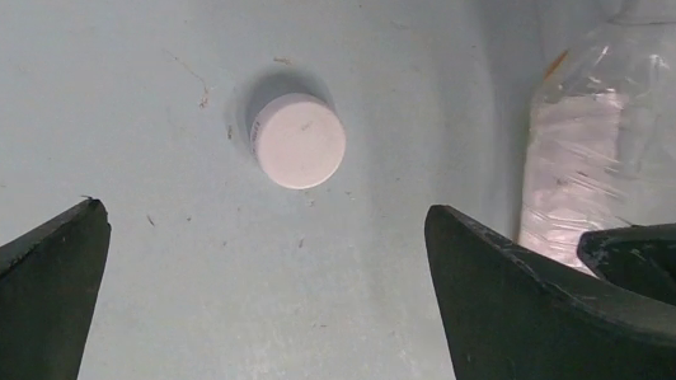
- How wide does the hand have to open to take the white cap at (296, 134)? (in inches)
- 1.6 inches, roughly.
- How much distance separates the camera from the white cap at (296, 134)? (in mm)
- Estimated at 228 millimeters.
